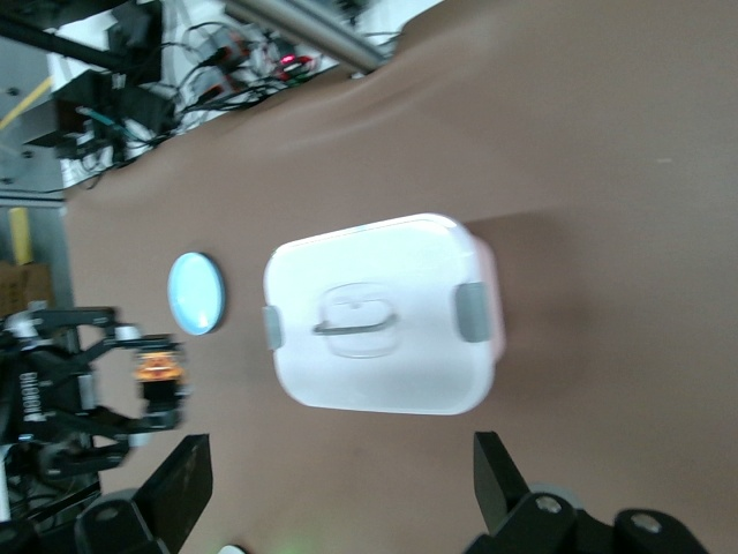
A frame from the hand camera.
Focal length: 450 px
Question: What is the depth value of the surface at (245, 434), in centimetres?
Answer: 96.8 centimetres

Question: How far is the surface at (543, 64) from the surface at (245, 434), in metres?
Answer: 0.886 metres

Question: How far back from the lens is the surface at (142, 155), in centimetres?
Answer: 110.7 centimetres

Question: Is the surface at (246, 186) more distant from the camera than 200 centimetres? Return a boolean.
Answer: false

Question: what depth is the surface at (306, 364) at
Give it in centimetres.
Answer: 63.7 centimetres

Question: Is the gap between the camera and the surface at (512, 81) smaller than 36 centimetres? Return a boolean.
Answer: false

